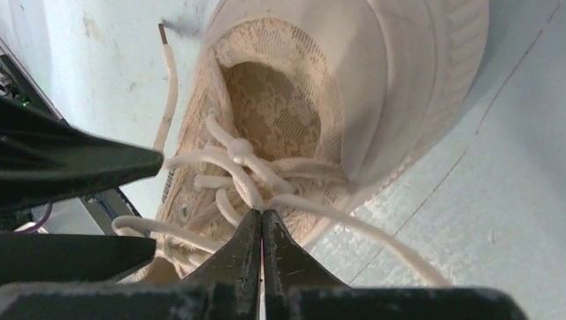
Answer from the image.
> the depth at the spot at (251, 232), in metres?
0.114 metres
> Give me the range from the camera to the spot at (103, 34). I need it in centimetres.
29.8 centimetres
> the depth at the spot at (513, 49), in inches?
4.9 inches
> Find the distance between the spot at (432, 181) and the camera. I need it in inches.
6.3 inches
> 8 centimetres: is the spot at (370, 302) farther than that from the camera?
no
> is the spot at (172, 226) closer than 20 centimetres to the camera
yes
